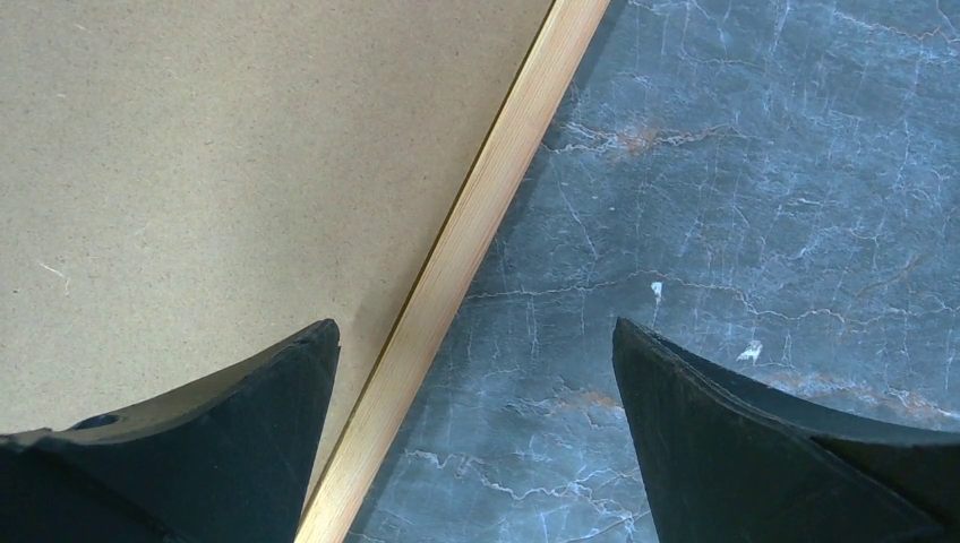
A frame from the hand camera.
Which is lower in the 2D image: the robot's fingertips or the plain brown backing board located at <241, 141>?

the robot's fingertips

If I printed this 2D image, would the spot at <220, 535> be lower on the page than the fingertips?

yes

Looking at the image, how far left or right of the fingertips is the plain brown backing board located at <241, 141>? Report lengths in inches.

left: 3.0 inches

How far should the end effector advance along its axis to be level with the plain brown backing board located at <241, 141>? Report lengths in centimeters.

5.5 centimeters

